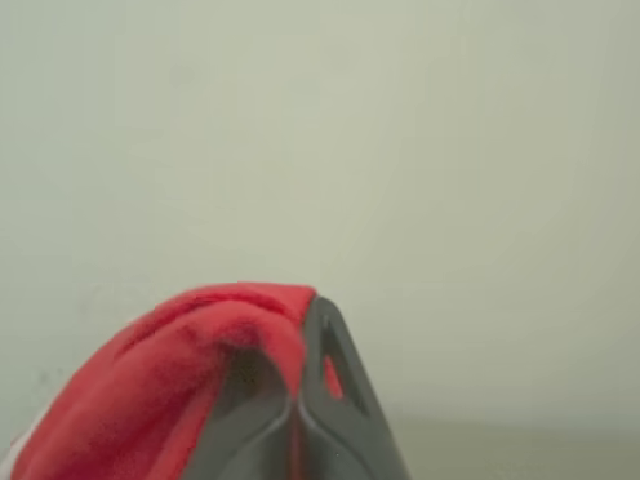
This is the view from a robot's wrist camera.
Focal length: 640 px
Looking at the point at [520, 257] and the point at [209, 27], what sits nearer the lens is the point at [209, 27].
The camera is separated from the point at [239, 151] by six hundred forty-four millimetres.
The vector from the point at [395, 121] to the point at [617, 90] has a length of two hundred forty-three millimetres.
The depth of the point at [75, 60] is five hundred ninety-six millimetres.
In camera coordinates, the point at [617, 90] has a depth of six hundred eighty millimetres.
